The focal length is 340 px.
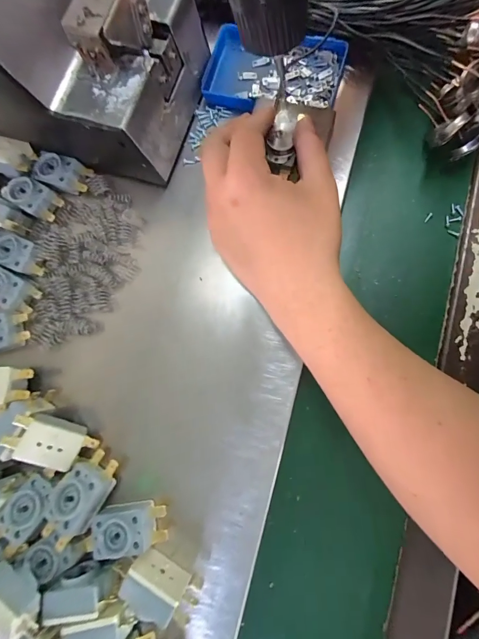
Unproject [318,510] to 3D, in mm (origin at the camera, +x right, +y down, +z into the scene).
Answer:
(107, 235, 456)

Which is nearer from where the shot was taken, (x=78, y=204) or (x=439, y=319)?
(x=439, y=319)

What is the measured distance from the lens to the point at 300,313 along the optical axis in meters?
0.21

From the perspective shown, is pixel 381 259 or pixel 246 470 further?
pixel 246 470

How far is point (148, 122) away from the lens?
0.23 metres

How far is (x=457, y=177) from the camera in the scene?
267mm

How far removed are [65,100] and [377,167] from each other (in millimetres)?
246

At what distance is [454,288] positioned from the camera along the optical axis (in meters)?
0.26

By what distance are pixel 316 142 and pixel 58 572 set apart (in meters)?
0.34

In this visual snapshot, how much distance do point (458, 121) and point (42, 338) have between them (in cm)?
36.1

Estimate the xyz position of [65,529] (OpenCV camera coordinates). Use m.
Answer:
(-0.111, 0.133, 0.253)

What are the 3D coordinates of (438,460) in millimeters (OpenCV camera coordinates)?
(116, 77, 194)

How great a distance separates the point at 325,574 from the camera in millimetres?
380

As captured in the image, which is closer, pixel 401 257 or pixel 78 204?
pixel 401 257

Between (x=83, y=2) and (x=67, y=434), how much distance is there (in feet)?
0.92

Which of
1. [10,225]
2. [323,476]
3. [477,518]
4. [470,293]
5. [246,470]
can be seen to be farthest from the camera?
[323,476]

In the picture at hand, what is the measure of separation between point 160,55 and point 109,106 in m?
0.05

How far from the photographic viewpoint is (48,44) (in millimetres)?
203

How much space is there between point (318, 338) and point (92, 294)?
18.4cm

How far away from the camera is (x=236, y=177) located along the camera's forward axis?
197 millimetres

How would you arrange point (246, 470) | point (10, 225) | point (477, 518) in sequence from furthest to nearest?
point (246, 470), point (10, 225), point (477, 518)

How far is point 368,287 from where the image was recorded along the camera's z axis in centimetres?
27.0

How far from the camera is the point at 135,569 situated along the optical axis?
0.808ft
